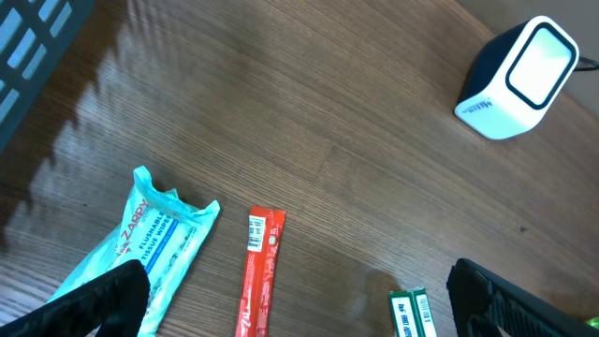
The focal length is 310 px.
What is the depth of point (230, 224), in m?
0.292
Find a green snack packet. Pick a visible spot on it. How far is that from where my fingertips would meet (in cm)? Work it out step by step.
Where the fingertips would meet: at (297, 276), depth ≈ 9.5 cm
Green snack packet: at (408, 302), depth ≈ 30.8 cm
Forward = object depth − fingertip depth = 30.8 − 9.5 = 21.3 cm
Right of the fingertips ≈ 11.1 cm
Down from the fingertips ≈ 10.3 cm
Total distance = √(forward² + right² + down²) = √(21.3² + 11.1² + 10.3²) = 26.1 cm
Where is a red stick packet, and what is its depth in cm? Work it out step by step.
Position in the image: (267, 219)
Opposite edges: (244, 271), (273, 274)
Span in pixels = √((273 − 244)² + (274 − 271)²) = 29 px
Actual span ≈ 2.8 cm
Depth = focal length × actual span ÷ span in pixels = 310 × 2.8 ÷ 29 = 29.9 cm
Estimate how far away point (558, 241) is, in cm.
44.7
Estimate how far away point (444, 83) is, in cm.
40.2
